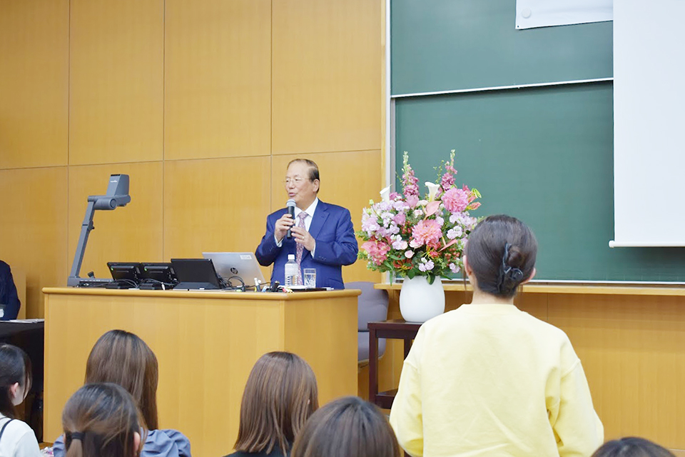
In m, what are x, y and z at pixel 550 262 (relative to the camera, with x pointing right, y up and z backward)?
(1.18, -0.19, -4.37)

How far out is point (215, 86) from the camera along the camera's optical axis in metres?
5.93

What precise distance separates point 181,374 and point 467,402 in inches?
80.8

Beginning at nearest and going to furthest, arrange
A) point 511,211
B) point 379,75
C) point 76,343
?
point 76,343
point 511,211
point 379,75

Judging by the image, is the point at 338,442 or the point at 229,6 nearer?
the point at 338,442

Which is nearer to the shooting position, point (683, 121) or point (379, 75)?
point (683, 121)

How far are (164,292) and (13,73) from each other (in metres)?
4.16

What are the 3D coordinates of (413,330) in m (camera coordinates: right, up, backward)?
(0.33, -0.48, -3.60)

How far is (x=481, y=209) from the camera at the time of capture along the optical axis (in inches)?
178

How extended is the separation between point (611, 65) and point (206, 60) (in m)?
3.10

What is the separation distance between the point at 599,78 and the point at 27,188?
483 cm

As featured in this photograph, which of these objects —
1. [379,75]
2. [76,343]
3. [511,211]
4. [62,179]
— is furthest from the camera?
[62,179]

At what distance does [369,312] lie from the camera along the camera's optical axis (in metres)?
4.54

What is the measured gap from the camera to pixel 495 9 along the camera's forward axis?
454 centimetres

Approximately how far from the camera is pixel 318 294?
341cm

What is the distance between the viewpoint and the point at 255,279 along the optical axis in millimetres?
3658

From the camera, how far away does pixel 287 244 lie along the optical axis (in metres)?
4.06

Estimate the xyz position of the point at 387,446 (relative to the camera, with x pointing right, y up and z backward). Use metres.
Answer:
(0.07, -0.34, -1.19)

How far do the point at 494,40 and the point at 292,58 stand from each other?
1.71 metres

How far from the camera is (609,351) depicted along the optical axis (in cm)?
414

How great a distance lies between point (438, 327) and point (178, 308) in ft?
6.67

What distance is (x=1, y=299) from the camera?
5895 millimetres
